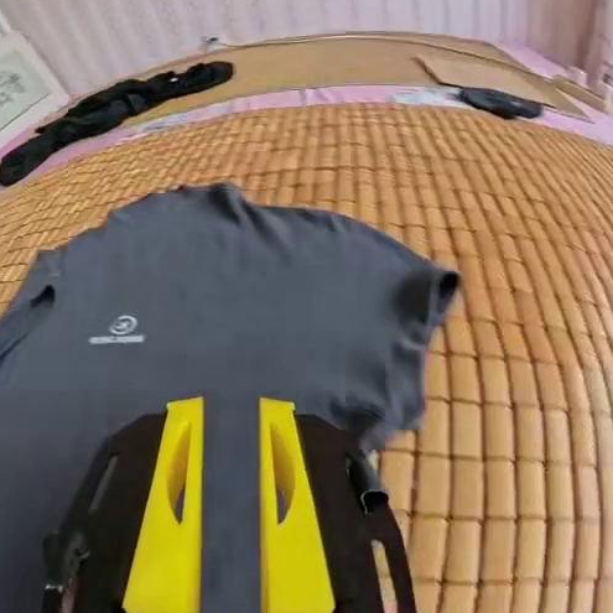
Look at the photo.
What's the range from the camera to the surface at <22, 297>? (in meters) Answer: About 0.363 m.
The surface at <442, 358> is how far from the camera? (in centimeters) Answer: It's about 25.5 cm away.
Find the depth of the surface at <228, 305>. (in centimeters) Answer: 30.9 cm from the camera.
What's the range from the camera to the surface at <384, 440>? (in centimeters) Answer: About 21.5 cm.
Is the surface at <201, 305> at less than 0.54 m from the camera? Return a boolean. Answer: True
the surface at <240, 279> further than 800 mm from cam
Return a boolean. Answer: False
